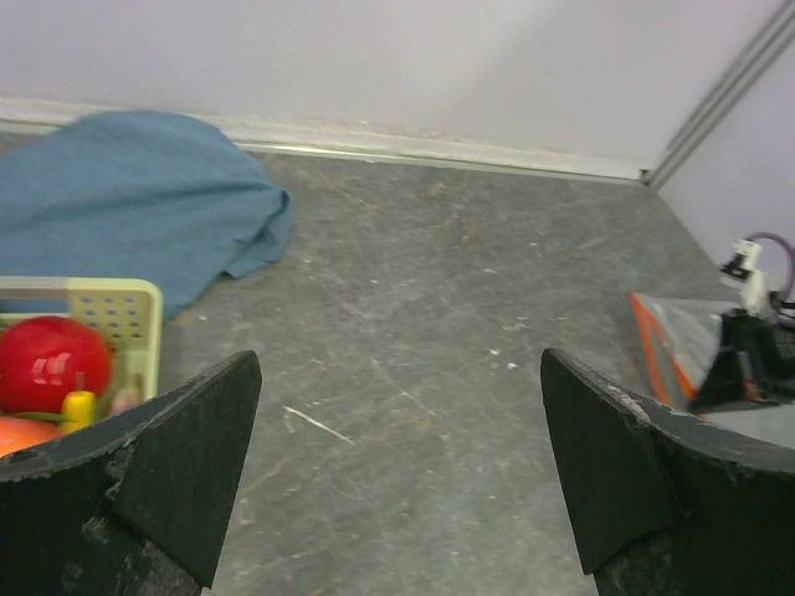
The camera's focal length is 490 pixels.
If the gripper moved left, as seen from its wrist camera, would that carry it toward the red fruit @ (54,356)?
Yes
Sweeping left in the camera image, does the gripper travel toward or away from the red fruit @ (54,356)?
Toward
